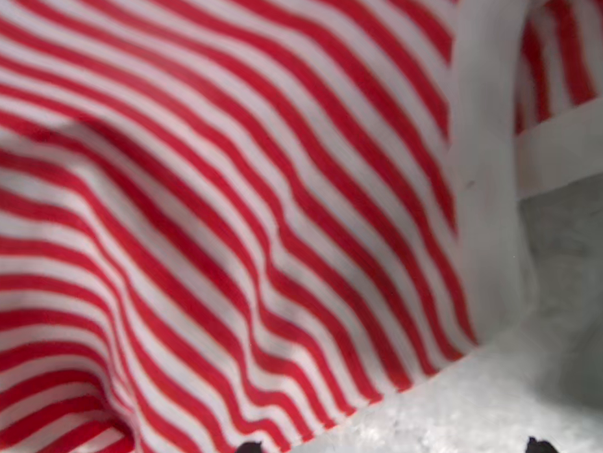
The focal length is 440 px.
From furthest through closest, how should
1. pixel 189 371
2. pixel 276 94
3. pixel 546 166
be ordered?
pixel 189 371
pixel 276 94
pixel 546 166

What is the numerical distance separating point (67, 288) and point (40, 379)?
0.030 meters

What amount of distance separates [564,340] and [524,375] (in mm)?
13

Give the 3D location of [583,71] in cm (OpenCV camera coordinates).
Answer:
(5.7, -3.0, 8.0)

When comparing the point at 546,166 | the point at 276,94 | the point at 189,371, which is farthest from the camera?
the point at 189,371

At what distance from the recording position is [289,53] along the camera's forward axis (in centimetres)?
10.2

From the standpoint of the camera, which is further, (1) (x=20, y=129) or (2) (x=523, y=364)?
(1) (x=20, y=129)

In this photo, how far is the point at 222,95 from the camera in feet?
0.369

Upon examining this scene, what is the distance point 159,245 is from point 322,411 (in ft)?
0.200

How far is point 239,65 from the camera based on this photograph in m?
0.108

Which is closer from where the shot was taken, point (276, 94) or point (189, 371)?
point (276, 94)

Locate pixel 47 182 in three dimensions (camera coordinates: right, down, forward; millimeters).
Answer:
(-67, -11, 134)

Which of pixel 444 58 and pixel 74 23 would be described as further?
pixel 74 23

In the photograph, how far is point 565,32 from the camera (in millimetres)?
81

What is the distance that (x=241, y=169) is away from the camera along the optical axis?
0.382ft

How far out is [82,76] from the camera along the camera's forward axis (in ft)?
0.407

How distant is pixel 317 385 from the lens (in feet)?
0.388

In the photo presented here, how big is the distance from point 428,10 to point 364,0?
0.014 metres

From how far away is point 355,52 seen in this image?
0.096 meters

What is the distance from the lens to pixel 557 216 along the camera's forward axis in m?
0.091

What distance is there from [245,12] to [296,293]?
0.210 feet

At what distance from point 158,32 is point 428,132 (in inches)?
2.71

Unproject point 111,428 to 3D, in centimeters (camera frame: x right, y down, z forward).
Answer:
(-5.8, 6.0, 15.4)
